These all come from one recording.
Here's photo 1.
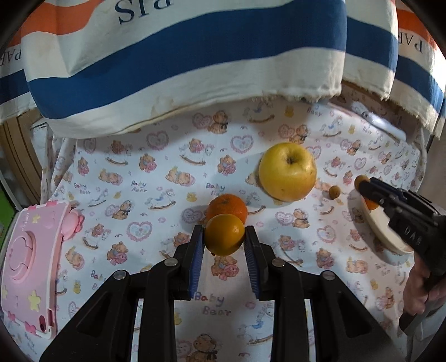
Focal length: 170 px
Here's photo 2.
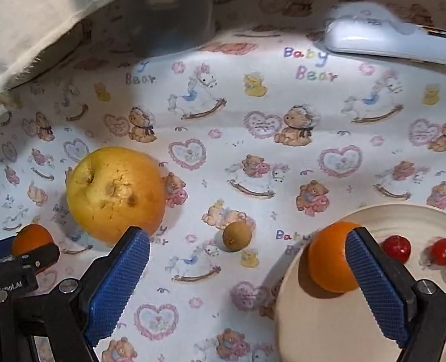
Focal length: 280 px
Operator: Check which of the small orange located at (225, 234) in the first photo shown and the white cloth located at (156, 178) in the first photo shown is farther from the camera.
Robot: The white cloth
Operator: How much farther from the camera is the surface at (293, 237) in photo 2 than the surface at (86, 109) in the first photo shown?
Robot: 9.1 cm
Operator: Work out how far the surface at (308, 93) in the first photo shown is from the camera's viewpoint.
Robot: About 12.2 cm
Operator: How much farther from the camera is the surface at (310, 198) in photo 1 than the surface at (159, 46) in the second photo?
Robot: 7.5 cm
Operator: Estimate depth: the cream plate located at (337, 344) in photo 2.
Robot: About 14.7 cm
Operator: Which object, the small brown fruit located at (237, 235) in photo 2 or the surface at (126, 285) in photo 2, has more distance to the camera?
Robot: The small brown fruit located at (237, 235) in photo 2
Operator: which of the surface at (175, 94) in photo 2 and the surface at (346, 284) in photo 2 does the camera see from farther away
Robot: The surface at (175, 94) in photo 2
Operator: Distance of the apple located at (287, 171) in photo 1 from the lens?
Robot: About 21.0 cm
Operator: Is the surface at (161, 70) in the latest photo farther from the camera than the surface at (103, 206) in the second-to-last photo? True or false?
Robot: False
